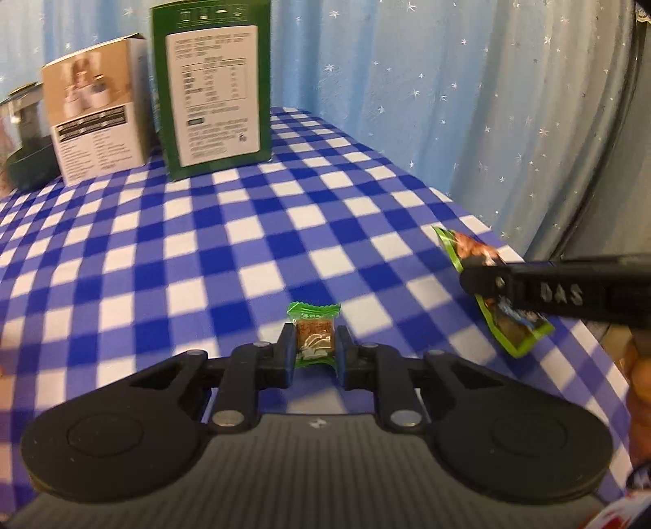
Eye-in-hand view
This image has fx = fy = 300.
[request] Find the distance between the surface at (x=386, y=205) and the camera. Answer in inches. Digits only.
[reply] 11.7
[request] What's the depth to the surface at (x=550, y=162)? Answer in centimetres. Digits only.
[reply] 69.9
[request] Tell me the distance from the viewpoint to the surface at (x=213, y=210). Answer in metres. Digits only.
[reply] 0.273
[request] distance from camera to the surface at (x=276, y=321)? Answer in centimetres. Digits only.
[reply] 19.1
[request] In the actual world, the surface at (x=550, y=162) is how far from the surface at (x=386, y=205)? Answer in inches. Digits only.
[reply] 31.8
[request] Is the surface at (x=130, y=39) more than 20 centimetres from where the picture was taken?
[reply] yes
